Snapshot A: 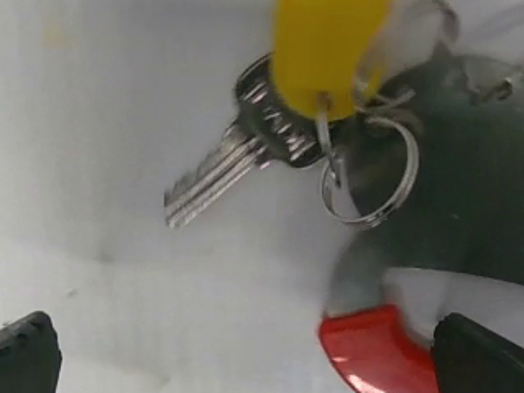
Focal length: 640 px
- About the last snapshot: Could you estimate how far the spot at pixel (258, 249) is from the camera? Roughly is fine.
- around 6in
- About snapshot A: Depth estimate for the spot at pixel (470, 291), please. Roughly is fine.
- around 6in
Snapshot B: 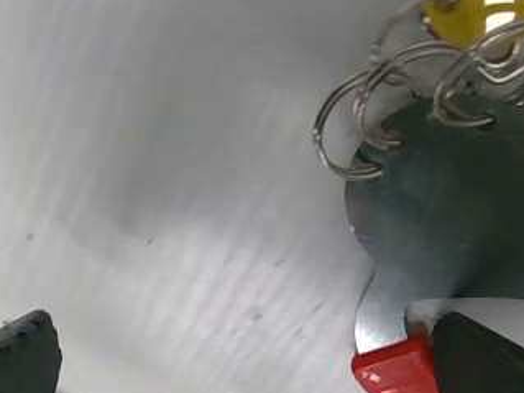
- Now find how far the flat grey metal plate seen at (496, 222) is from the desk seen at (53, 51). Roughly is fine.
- around 4in
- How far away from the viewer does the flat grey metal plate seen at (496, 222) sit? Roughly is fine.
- around 5in
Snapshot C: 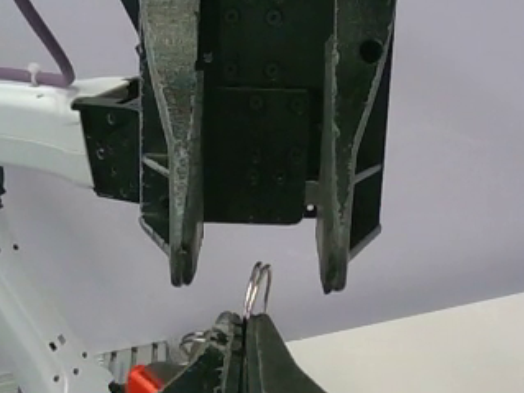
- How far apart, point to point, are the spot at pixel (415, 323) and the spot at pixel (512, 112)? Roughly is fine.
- around 12in
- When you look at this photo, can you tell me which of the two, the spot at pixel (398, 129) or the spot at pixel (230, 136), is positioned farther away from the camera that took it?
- the spot at pixel (398, 129)
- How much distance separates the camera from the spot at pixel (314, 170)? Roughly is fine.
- around 9in
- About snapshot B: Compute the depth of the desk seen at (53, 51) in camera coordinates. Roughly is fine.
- around 6in
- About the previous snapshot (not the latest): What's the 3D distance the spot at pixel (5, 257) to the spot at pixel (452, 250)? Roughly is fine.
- around 5in
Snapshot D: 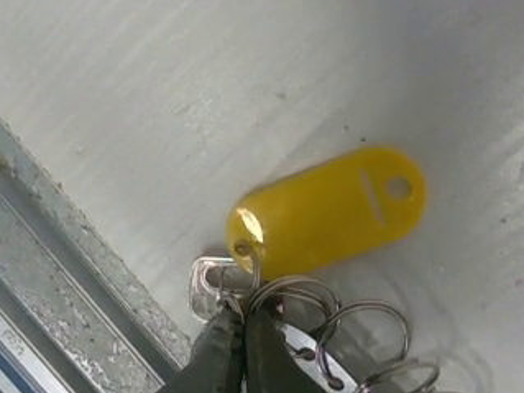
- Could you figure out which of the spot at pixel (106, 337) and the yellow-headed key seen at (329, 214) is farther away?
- the spot at pixel (106, 337)
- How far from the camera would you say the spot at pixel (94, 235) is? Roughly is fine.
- around 7in
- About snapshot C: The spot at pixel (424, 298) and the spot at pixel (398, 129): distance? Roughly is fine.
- around 10in
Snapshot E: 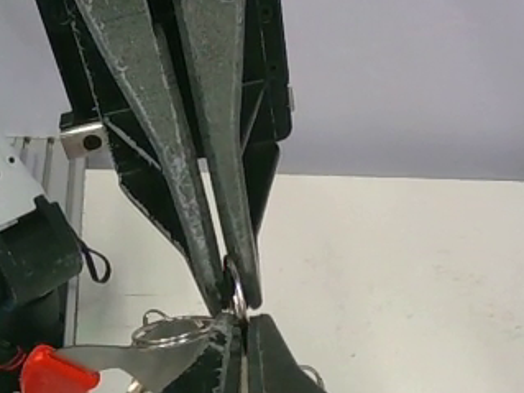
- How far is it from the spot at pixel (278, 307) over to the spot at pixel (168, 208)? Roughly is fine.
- around 19in
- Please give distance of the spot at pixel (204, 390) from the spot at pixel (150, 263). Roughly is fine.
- around 24in
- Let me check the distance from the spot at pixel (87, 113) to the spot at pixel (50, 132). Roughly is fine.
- around 26in
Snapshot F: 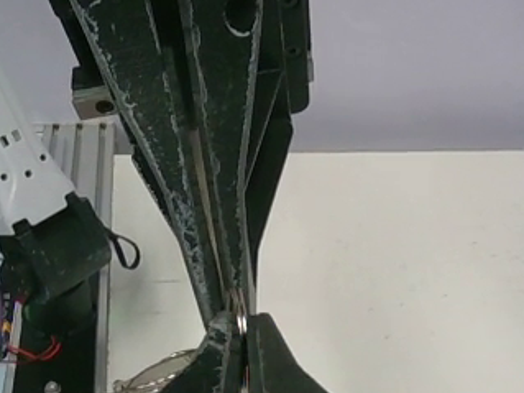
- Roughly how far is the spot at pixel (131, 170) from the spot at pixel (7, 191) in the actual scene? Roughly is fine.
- around 12in
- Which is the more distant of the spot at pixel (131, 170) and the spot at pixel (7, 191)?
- the spot at pixel (131, 170)
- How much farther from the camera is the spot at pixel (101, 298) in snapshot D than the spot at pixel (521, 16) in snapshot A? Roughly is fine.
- 2in
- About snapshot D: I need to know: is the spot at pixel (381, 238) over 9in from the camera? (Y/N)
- N
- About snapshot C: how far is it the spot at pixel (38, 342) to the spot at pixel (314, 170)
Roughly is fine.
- around 14in
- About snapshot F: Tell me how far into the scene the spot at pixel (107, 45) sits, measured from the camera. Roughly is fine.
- around 6in
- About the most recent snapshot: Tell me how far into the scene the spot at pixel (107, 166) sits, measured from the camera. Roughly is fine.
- around 31in
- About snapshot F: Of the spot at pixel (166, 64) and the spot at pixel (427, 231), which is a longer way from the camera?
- the spot at pixel (427, 231)
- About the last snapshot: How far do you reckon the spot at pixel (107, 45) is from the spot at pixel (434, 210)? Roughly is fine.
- around 26in
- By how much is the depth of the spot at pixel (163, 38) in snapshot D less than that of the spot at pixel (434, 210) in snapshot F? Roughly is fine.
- 24in
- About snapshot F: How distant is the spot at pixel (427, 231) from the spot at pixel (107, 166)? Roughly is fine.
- around 15in
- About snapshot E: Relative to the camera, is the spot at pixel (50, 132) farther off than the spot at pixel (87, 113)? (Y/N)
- Y
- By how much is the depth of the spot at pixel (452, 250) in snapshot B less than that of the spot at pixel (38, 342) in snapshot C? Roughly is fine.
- 15in
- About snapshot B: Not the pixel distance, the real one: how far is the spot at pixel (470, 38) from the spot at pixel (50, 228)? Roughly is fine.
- around 4in
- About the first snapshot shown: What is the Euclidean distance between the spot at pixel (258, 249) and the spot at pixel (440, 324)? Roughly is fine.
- around 2in
